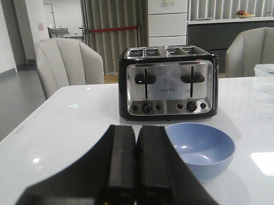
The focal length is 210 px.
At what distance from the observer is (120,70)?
1.744 feet

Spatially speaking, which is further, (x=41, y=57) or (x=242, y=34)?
(x=242, y=34)

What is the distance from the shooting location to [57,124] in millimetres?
592

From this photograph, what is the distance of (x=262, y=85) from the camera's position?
0.817 m

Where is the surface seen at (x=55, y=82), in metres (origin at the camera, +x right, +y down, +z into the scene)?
(-0.594, -0.079, 1.538)

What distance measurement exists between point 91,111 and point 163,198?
2.031 ft

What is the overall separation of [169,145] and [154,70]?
43.4cm

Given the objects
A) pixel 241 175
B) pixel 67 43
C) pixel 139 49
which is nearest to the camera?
pixel 241 175

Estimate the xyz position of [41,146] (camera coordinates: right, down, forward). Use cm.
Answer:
(-22.1, 12.3, 48.8)

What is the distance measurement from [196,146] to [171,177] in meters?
0.379

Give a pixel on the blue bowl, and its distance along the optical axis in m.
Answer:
(201, 147), 0.425 m

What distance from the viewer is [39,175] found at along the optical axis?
395 millimetres

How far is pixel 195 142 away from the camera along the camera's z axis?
432 mm

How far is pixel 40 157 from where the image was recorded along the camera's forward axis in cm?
44.7

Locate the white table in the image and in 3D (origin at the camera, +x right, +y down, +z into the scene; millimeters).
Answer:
(77, 128), at (-159, 96, 561)

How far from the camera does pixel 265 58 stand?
1642 millimetres

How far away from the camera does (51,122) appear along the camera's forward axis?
1.975 feet

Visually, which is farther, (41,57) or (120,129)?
(41,57)

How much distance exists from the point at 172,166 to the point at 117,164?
0.070 ft
